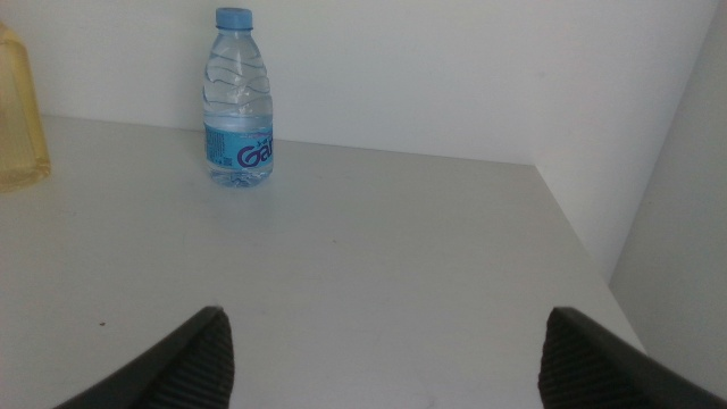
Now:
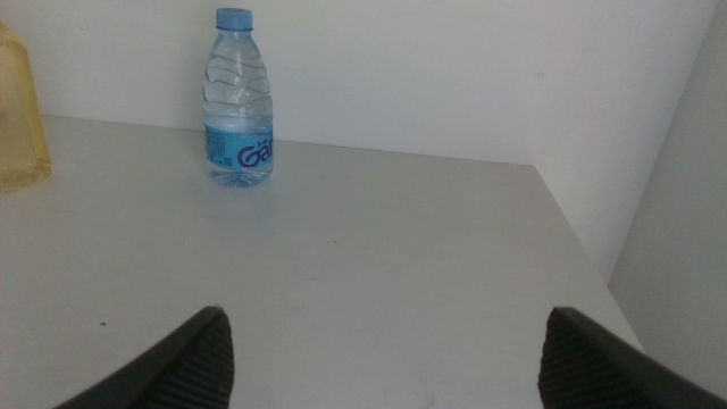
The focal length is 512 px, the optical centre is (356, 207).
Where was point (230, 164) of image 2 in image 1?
[229, 164]
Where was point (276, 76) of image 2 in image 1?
[276, 76]
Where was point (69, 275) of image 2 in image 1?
[69, 275]
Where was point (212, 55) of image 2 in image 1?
[212, 54]
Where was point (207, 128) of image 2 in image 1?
[207, 128]
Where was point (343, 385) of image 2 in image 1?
[343, 386]
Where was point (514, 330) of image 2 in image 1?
[514, 330]
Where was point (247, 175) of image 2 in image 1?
[246, 175]
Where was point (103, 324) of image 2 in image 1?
[103, 324]
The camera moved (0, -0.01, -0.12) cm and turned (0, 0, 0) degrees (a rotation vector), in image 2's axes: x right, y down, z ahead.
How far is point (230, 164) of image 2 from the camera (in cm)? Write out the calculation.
In image 1: (229, 164)
Lens distortion: small
Corrected for the turn = (229, 164) rotated by (0, 0, 0) degrees = (229, 164)
Shift in x = 229 - 230 = -1 px, too small to triangulate
Depth ~ 50.1 cm
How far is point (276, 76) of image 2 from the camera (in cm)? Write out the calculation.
In image 1: (276, 76)
Lens distortion: small
Corrected for the turn = (276, 76) rotated by (0, 0, 0) degrees = (276, 76)
Shift in x = 276 - 276 = 0 px, too small to triangulate
Depth ~ 60.7 cm
